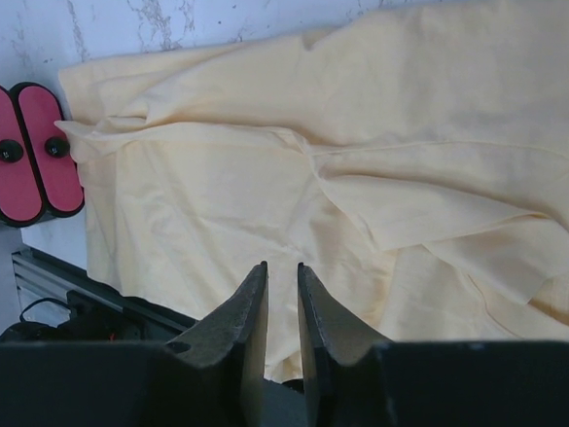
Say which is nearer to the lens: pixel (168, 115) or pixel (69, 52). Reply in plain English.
Pixel (168, 115), by the look of it.
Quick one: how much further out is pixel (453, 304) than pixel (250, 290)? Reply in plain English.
About 20.3 centimeters.
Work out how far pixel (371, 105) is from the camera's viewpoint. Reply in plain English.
Its depth is about 31.1 centimeters.
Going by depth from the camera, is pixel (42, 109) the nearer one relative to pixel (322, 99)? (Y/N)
N
